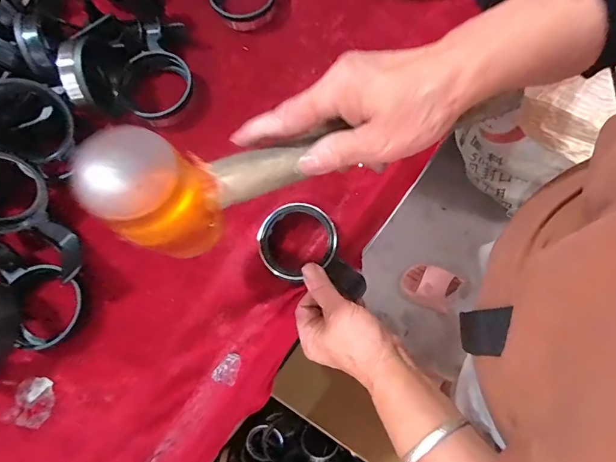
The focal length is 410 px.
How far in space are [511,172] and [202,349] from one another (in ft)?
2.536

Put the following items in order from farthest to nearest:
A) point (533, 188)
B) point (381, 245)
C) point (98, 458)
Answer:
point (381, 245) → point (533, 188) → point (98, 458)

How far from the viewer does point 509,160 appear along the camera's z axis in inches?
32.35

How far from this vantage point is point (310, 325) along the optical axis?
0.357 metres

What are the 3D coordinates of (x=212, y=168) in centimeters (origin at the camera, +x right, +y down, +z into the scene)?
(-5.8, -3.9, 25.5)

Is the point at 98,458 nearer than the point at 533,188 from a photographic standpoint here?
Yes

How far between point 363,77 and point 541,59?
0.094 metres

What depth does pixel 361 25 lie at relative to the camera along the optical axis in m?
0.454

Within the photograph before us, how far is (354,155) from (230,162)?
0.078m

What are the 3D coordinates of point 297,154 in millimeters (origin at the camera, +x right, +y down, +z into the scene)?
(-6, -48, 256)

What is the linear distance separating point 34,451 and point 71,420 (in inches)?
1.43

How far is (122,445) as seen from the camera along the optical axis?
0.368m

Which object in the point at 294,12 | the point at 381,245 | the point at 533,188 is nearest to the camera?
the point at 294,12

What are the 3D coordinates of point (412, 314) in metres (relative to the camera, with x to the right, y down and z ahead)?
(0.294, 0.233, 1.114)

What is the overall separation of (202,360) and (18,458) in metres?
0.170

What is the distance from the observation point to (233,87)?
44.1cm

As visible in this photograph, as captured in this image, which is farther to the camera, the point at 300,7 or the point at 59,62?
the point at 300,7

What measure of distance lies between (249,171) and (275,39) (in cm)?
25.9

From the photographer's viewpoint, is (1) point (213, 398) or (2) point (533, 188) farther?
(2) point (533, 188)

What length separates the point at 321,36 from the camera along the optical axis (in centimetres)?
44.7

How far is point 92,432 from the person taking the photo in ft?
1.219

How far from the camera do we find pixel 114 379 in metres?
0.381

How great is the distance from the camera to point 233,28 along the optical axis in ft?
1.486
